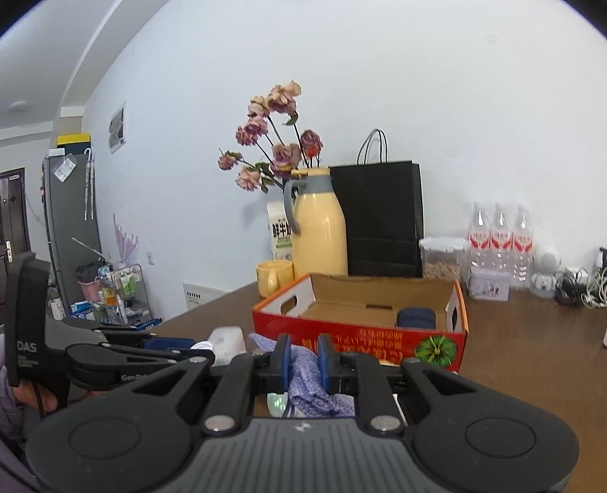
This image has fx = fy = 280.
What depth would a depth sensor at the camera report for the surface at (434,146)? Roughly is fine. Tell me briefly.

The scene depth at the surface at (434,146) is 26 inches.

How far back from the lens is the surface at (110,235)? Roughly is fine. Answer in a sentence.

Seen from the camera, the surface at (110,235) lies at a depth of 81 inches.

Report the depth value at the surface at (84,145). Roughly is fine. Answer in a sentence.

The distance between the camera and the surface at (84,145) comes out to 79 inches.

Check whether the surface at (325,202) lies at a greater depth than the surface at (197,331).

Yes.

